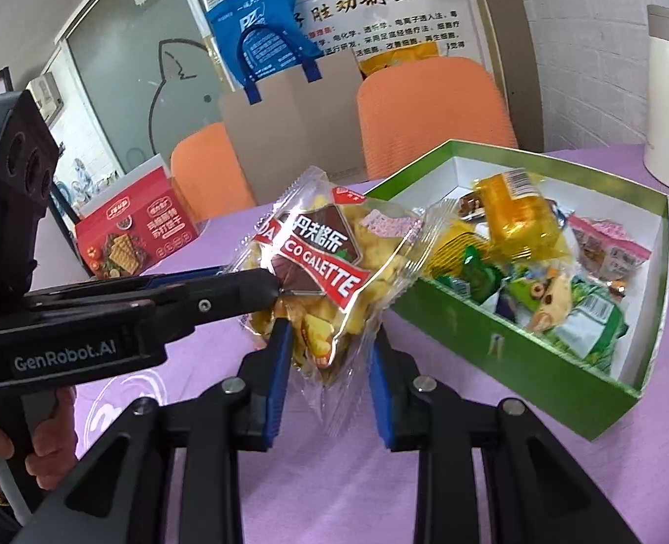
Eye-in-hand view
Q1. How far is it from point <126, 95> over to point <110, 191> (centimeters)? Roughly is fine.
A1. Straight line: 97 centimeters.

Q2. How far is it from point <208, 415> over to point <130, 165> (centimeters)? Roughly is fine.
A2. Straight line: 163 centimeters.

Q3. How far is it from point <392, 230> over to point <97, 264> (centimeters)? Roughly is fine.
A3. Straight line: 54 centimeters.

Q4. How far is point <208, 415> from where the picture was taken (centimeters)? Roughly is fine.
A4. I'd estimate 7 centimeters.

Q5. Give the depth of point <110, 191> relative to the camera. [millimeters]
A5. Close to 447 millimeters.

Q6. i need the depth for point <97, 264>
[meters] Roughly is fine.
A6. Close to 0.43 meters.

